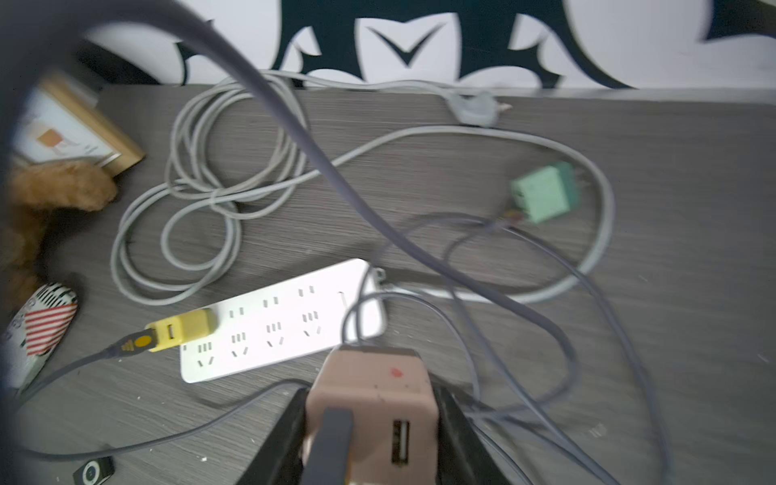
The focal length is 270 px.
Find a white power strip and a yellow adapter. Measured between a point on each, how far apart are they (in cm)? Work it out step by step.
White power strip: at (281, 322), depth ≈ 28.2 cm
Yellow adapter: at (192, 325), depth ≈ 26.3 cm
Difference in the image plane ≈ 8.0 cm
Depth difference = 28.2 - 26.3 = 1.9 cm
Total distance = sqrt(difference in the image plane^2 + depth difference^2) = sqrt(8.0^2 + 1.9^2) = 8.2 cm
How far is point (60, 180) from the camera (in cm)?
35.9
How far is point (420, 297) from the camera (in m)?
0.286
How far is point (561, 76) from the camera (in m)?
0.313
